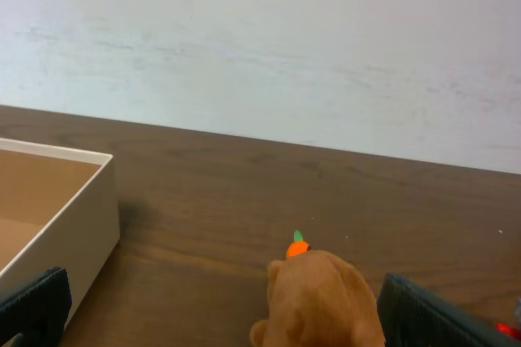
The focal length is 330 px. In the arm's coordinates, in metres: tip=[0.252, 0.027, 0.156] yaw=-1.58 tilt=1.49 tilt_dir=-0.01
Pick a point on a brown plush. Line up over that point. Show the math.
Brown plush: at (320, 325)
Going straight down, the gripper lands: below the picture
Error right in the picture ≈ 0.060 m
Error up in the picture ≈ 0.052 m
Picture right, in the arm's axes = (cos(yaw), sin(yaw)) = (cos(-1.58), sin(-1.58)) = (-0.009, -1.000)
Picture up, in the arm's axes = (-sin(yaw), cos(yaw)) = (1.000, -0.009)
Move = error right · picture right + error up · picture up = 0.060 · (-0.009, -1.000) + 0.052 · (1.000, -0.009) = (0.051, -0.060) m
Target = tip + move = (0.252, 0.027) + (0.051, -0.060) = (0.303, -0.033) m
Distance to move = √(0.051² + (-0.060)²) = 0.079 m
Lined up before the move (within 0.02 m)? 0.079 ≥ 0.02, so no
